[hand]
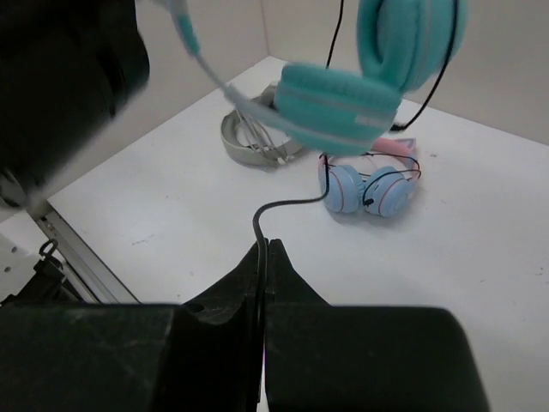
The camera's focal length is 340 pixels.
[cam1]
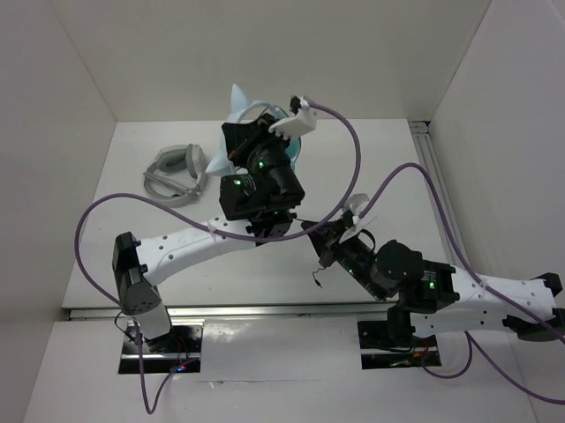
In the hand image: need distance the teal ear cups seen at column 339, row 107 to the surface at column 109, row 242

53.3 cm

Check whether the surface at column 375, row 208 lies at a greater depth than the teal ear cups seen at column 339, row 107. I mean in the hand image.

yes

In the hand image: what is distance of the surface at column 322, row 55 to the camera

86.2 cm

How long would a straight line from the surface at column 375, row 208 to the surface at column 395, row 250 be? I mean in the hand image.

7.3 cm

